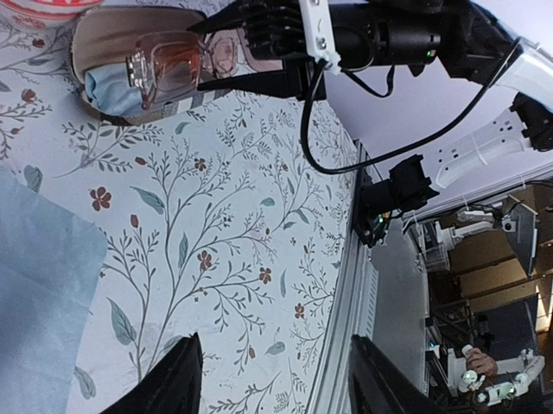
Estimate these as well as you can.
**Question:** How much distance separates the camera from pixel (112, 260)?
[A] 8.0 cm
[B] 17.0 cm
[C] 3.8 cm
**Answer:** [B]

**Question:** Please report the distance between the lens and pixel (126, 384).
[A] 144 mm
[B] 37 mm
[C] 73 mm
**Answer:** [A]

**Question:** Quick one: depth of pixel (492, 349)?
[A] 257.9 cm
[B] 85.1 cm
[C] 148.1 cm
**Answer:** [A]

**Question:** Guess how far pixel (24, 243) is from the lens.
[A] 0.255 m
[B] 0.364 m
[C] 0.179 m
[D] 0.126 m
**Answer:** [D]

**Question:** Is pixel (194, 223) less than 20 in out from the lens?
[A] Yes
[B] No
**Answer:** [A]

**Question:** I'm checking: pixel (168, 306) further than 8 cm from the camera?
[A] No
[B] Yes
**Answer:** [B]

